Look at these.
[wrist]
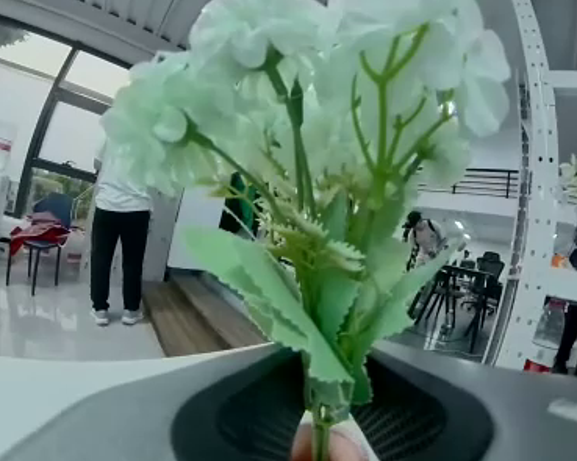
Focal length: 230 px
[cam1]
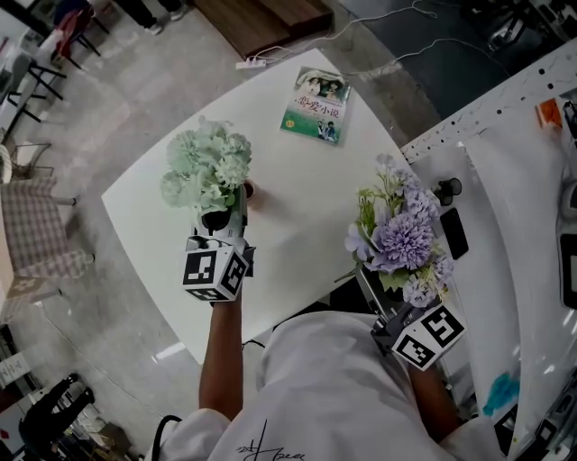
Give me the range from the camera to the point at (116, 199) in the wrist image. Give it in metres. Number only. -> 1.50
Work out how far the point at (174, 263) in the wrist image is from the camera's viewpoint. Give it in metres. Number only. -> 2.64
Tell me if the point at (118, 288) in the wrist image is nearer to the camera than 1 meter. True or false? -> False
